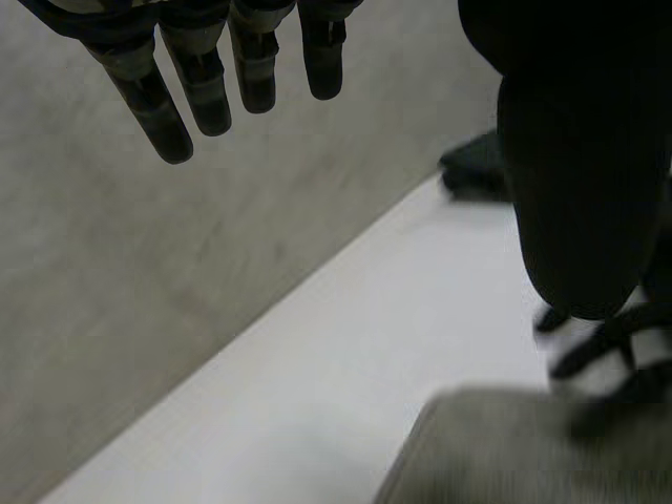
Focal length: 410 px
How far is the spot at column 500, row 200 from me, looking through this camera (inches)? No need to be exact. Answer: The camera is 25 in from the spot at column 500, row 200.
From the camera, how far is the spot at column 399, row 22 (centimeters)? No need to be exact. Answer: I'd say 95 cm.
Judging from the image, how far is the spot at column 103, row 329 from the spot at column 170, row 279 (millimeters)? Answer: Best guess: 115 mm.
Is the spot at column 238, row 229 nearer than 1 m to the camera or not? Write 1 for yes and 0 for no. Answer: 1
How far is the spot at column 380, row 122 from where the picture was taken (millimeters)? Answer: Its depth is about 904 mm.
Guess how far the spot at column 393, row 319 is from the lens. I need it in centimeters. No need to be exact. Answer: Depth: 49 cm.
